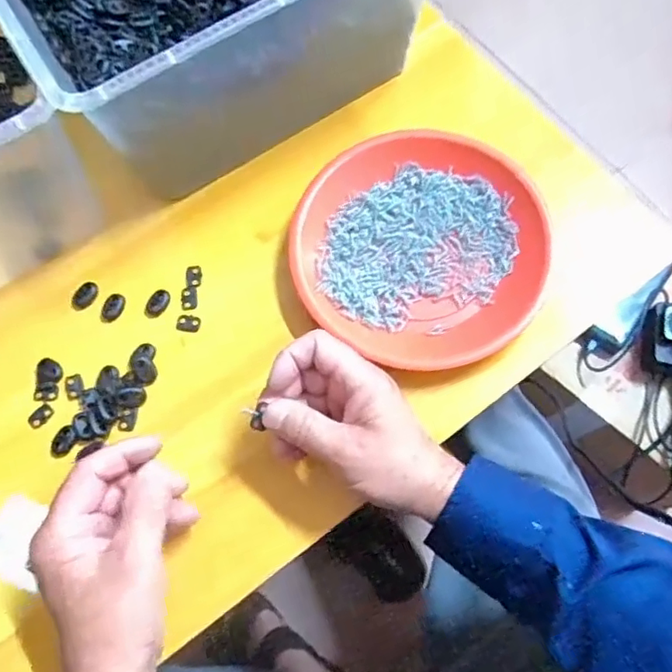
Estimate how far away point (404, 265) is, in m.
0.428
